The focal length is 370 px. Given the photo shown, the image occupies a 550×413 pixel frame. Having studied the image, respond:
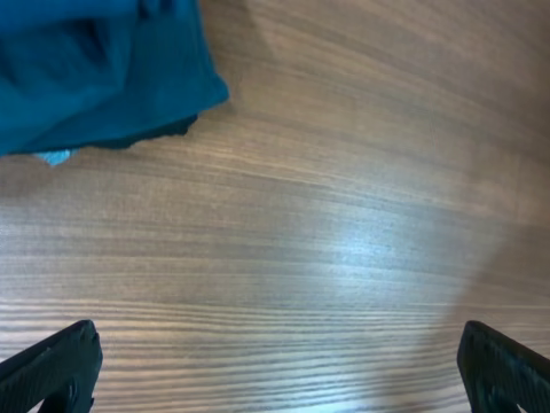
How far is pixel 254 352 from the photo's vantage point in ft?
1.127

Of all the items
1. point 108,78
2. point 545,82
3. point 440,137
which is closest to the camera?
point 108,78

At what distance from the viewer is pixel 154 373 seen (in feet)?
0.997

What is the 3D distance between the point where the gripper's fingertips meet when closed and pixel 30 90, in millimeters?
184

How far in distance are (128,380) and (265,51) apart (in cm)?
31.1

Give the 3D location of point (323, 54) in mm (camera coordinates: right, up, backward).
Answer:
(51, 157, -384)

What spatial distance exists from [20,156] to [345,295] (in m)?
0.312

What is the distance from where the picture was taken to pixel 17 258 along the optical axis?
265 millimetres

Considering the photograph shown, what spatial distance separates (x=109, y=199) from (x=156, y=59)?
11.2 centimetres

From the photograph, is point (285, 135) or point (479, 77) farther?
point (479, 77)

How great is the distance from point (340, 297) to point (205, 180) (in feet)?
0.606

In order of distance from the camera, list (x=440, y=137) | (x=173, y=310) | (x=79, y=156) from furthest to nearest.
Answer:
(x=440, y=137), (x=173, y=310), (x=79, y=156)

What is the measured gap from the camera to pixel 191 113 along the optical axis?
276 mm

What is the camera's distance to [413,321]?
0.432m

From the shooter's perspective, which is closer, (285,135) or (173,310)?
(173,310)

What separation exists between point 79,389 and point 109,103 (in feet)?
0.624

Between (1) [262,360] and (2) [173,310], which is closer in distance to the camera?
(2) [173,310]

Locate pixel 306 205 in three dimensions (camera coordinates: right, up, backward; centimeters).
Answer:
(3.2, 0.0, -37.1)

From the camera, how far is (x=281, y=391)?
354mm

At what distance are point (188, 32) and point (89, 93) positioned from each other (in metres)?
0.107

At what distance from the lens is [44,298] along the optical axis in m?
0.271

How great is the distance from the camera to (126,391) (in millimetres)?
294

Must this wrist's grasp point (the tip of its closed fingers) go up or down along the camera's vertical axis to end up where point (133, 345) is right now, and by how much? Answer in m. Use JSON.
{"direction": "down", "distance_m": 0.077}

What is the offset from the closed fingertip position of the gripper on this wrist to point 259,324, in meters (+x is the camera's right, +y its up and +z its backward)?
(-0.015, -0.075, -0.251)

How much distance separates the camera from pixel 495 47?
1.687 ft

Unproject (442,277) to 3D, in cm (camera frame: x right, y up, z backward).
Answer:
(20.9, -8.8, -45.6)

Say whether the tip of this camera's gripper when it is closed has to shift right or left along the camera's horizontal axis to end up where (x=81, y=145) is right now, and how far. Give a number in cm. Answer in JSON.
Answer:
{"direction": "left", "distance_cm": 12.5}
